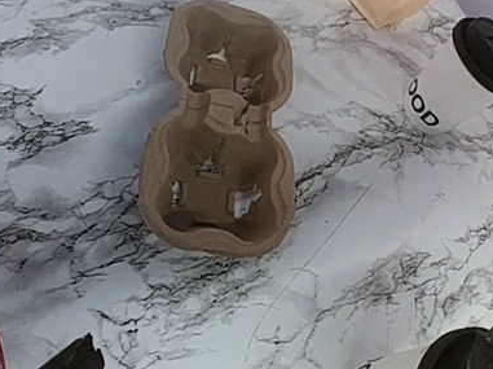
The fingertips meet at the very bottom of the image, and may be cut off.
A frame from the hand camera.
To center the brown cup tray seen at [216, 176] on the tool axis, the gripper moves 5 cm to the left and 7 cm down.
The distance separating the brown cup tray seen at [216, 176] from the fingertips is 24 cm.
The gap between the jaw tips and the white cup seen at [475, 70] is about 34 cm.
